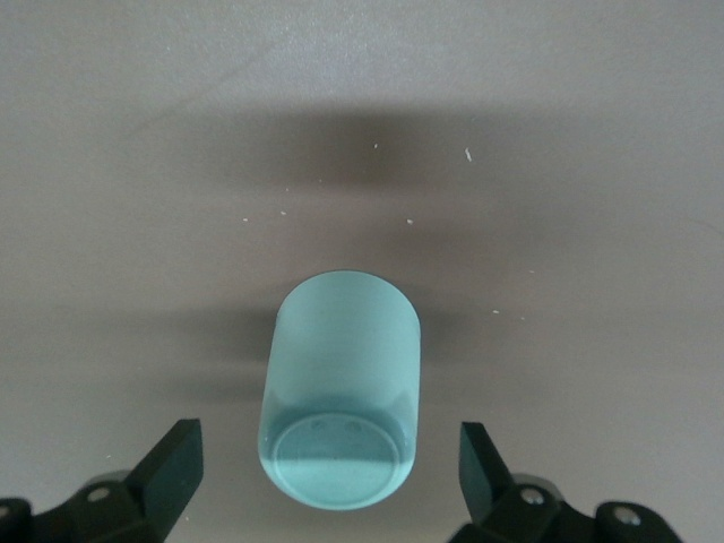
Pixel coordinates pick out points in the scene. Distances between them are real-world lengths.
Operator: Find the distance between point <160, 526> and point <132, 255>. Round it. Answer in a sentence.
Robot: It's about 5 inches.
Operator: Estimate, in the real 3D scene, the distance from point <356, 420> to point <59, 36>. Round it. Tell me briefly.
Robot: Straight line: 7 inches.
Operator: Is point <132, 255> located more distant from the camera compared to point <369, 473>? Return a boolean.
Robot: true
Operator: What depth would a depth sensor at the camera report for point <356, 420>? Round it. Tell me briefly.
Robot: Close to 6 inches.
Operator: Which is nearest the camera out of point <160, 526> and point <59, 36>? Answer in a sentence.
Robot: Point <160, 526> is nearer.
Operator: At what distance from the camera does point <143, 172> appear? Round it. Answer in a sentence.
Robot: The depth is 8 inches.
